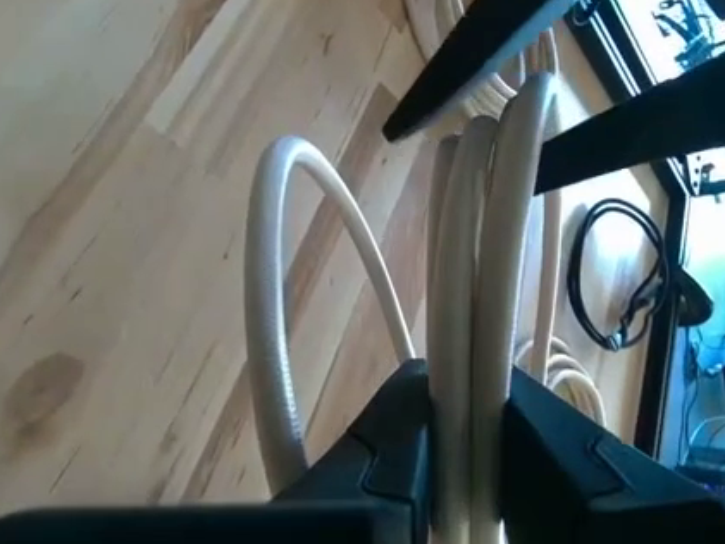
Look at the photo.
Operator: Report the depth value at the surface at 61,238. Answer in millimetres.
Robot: 210 mm.
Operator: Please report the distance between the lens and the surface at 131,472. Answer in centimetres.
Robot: 22 cm.
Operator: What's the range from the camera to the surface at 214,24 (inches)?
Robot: 10 in.
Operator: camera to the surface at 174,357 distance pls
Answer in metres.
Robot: 0.23 m.
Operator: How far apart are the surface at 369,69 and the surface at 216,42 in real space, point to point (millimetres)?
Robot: 94 mm.
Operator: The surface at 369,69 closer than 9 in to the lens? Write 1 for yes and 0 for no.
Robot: 0
